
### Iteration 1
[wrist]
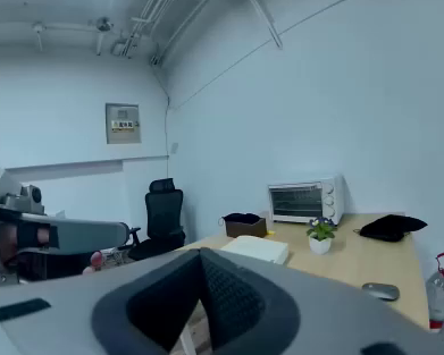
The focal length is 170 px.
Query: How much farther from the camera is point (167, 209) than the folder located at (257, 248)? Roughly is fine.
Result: 1.3 meters
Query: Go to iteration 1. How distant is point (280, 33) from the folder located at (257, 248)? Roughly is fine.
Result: 1.5 meters
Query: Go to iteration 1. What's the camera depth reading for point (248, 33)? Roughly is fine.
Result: 1.3 meters

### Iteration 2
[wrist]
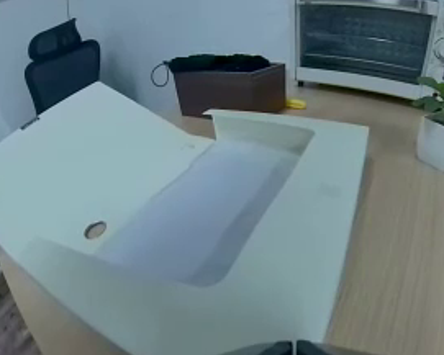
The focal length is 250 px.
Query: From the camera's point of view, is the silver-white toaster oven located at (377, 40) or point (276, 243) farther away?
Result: The silver-white toaster oven located at (377, 40)
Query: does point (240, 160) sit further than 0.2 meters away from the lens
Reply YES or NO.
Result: YES

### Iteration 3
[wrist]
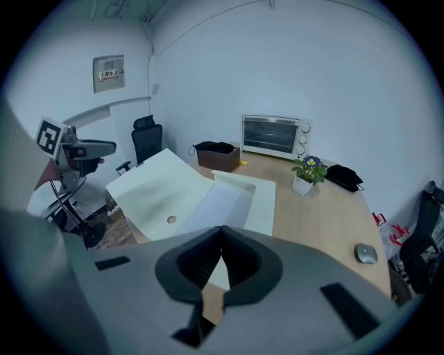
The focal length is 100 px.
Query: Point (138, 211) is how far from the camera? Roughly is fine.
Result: 0.3 meters
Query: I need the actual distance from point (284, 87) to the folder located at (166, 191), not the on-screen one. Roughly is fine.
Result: 1.0 meters
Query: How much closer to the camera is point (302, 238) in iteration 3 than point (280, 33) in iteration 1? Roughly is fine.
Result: 0.9 meters
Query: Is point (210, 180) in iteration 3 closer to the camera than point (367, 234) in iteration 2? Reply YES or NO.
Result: NO
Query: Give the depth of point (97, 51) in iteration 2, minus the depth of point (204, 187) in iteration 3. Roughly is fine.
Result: 0.9 meters
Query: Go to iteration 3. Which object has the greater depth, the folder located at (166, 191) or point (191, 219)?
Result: The folder located at (166, 191)
